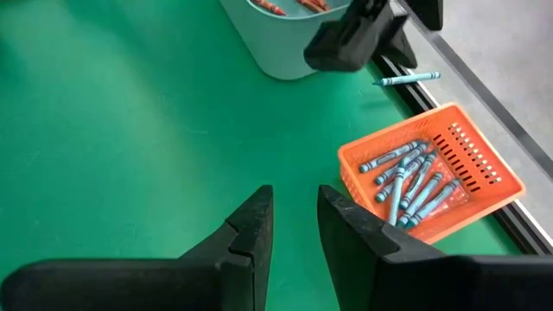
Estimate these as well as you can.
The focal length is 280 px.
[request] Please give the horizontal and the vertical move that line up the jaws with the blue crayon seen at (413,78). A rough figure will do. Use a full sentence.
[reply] Before approaching the blue crayon seen at (413,78), the arm must first move 17 cm to the right and 2 cm up.
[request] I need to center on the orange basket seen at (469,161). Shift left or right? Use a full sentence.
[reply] The lateral correction needed for the orange basket seen at (469,161) is to the right.
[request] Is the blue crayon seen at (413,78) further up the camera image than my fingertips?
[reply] Yes.
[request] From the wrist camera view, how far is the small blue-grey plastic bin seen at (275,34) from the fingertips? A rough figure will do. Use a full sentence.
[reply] Right now, the small blue-grey plastic bin seen at (275,34) is 23 cm from the gripper tips.
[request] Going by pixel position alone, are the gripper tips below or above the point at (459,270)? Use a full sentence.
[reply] The gripper tips appear above the point at (459,270) in the camera image.
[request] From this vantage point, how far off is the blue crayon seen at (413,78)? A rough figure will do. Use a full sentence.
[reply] Looking through the camera, the blue crayon seen at (413,78) is about 36 cm away.
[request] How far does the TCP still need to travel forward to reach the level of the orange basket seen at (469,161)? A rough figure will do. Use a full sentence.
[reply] Looking down the gripper's axis, the fingertips are behind the orange basket seen at (469,161) by 19 cm.
